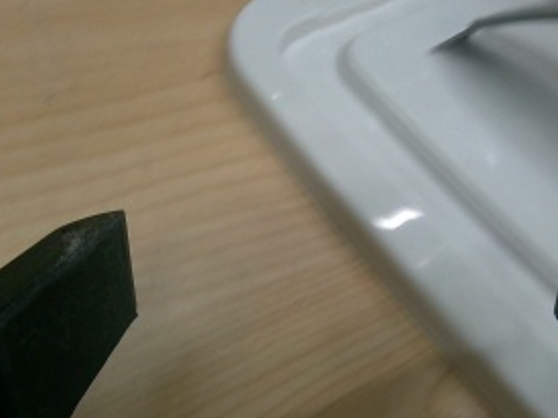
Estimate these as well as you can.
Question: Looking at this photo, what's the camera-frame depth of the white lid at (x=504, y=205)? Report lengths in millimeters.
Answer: 145 mm.

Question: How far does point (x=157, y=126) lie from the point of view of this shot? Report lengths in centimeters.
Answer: 15.6 cm.

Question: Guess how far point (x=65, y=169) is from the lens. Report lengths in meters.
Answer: 0.145 m.

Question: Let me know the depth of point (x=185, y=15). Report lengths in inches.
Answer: 7.3 in.

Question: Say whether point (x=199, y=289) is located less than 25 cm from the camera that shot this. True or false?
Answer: True.

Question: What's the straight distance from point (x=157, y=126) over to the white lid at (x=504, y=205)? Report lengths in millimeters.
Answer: 122 mm.

